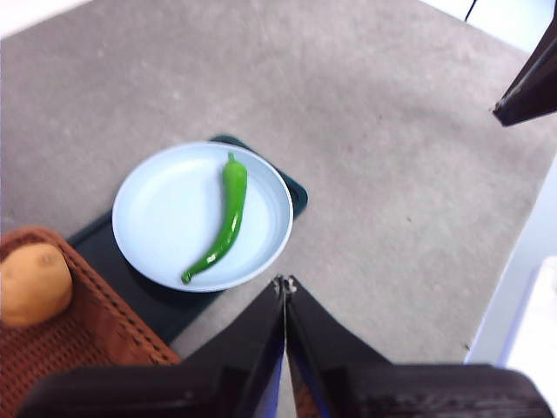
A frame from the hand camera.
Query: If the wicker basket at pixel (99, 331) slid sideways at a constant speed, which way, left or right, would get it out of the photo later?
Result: right
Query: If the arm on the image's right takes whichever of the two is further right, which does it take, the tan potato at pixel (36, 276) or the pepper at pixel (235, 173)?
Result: the pepper
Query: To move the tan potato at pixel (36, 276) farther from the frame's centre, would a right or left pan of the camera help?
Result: right
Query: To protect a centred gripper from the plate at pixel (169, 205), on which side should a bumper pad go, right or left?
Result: left
